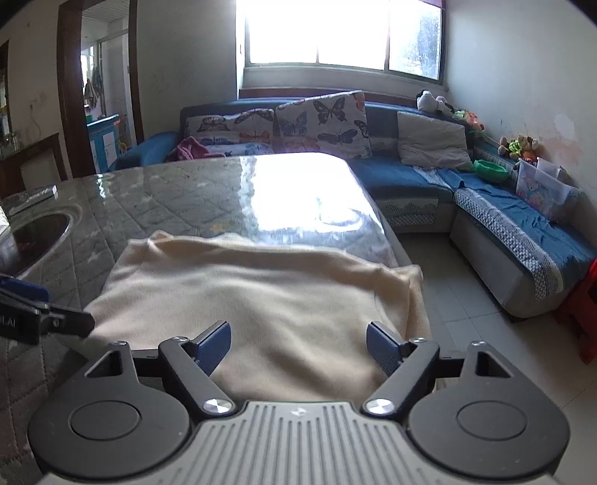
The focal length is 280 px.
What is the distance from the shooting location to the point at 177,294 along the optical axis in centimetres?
21.2

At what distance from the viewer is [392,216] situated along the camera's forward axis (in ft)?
4.741

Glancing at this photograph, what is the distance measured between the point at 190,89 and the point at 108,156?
1.737 meters

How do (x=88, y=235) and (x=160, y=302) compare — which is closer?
(x=160, y=302)

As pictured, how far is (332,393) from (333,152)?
1763 mm

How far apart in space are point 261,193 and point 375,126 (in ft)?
5.631

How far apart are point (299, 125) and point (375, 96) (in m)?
0.945

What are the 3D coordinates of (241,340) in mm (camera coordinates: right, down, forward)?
(-39, 55, 178)

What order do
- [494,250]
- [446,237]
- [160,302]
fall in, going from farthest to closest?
[446,237] → [494,250] → [160,302]

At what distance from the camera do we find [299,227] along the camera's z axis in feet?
1.108

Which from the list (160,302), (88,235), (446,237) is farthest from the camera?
(446,237)

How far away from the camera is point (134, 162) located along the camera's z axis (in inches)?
45.33

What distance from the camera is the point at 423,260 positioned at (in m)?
1.398

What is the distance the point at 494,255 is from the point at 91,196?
155.0 centimetres

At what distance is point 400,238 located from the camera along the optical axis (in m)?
1.548

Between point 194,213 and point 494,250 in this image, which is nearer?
point 194,213

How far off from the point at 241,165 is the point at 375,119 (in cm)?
160.8

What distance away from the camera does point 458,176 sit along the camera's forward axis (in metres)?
1.512

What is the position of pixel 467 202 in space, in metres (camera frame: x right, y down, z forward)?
(0.922, -0.311, 1.302)

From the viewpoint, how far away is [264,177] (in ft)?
1.578

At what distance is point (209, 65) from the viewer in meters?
1.538

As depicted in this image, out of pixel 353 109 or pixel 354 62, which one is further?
pixel 354 62

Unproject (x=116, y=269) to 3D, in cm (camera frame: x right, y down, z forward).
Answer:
(-17.9, 1.0, 22.6)
